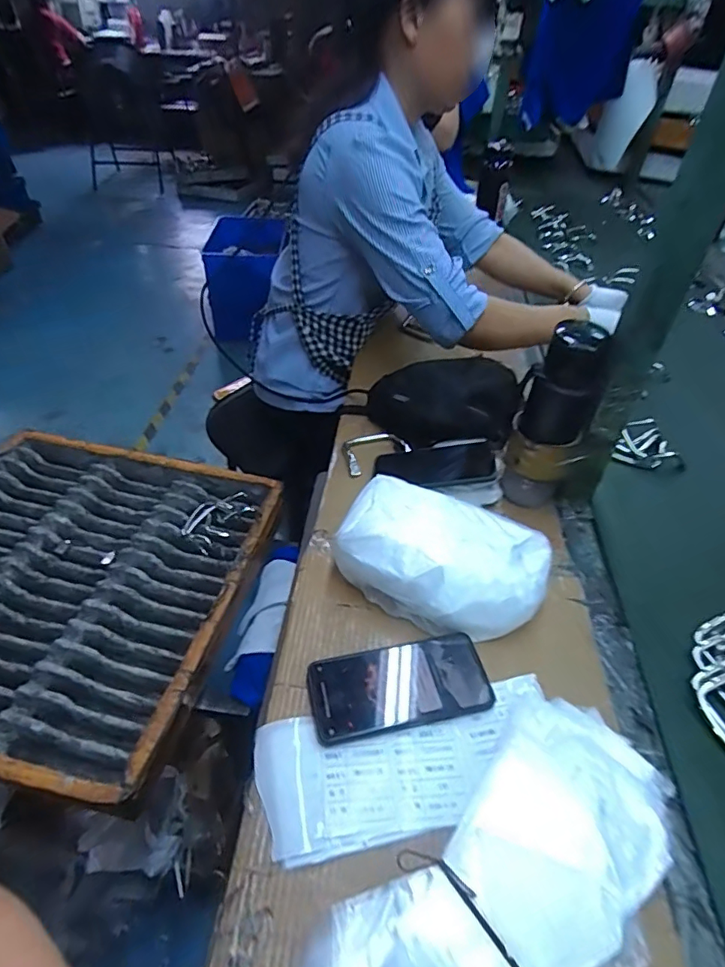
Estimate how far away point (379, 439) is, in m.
0.750
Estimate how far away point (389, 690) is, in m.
0.490
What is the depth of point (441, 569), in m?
0.522
